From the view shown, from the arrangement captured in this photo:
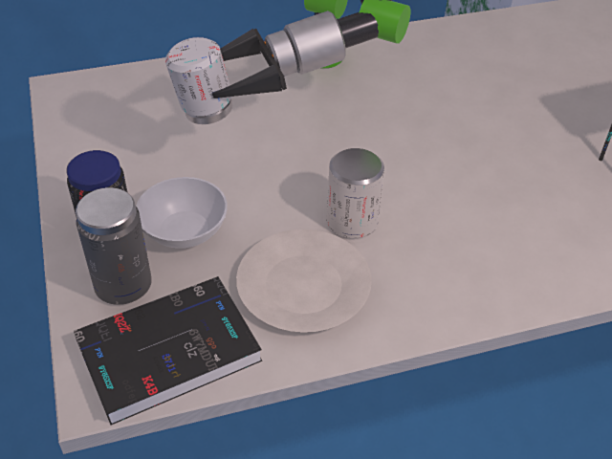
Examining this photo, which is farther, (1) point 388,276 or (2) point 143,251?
(1) point 388,276

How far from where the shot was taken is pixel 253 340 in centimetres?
96.2

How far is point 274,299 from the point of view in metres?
1.033

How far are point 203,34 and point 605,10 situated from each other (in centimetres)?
175.1

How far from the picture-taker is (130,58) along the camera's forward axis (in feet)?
9.401

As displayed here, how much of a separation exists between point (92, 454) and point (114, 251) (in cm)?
99.0

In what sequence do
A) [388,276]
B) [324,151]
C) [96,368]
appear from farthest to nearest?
[324,151], [388,276], [96,368]

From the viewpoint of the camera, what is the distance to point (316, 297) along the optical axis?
1036mm

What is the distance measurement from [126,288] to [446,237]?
1.462ft

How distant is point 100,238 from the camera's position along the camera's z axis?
0.935 meters

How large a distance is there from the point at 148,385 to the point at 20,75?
216.7cm

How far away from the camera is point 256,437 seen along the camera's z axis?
1815 mm

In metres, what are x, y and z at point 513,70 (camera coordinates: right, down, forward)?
(0.370, -0.283, 1.411)

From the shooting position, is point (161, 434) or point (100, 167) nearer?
point (100, 167)

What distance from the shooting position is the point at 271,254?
3.542ft

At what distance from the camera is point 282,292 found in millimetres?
1042

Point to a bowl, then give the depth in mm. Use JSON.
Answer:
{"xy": [182, 211], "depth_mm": 1142}

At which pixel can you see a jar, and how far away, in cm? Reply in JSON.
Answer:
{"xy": [114, 246], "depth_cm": 94.4}

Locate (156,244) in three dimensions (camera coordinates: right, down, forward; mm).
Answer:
(-208, 21, 1104)
